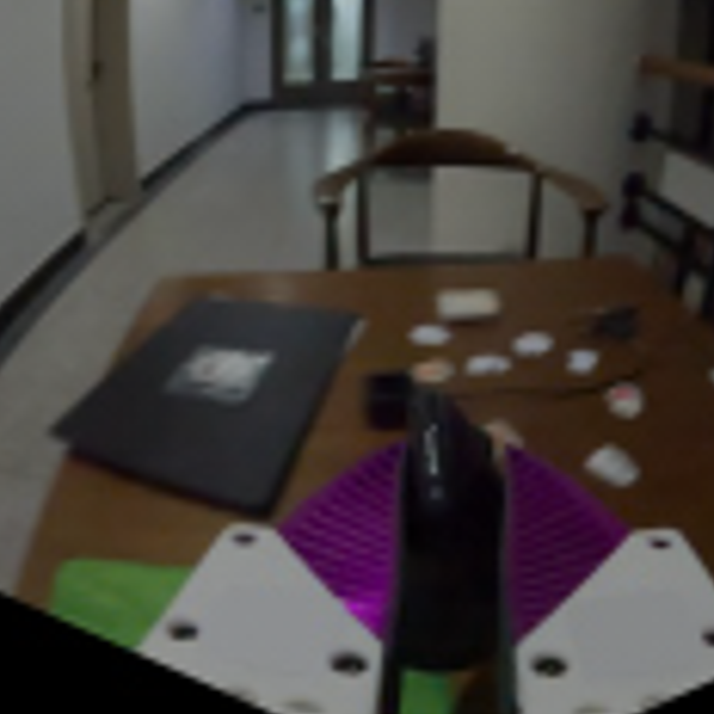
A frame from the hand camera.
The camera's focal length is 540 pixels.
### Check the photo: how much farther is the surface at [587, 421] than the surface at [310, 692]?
by 15.1 in

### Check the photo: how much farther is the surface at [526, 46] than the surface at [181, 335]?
by 28.2 in

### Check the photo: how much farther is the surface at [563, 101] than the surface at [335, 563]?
by 48.3 in

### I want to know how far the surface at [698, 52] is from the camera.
The camera is 159.6 in from the surface at [698, 52].

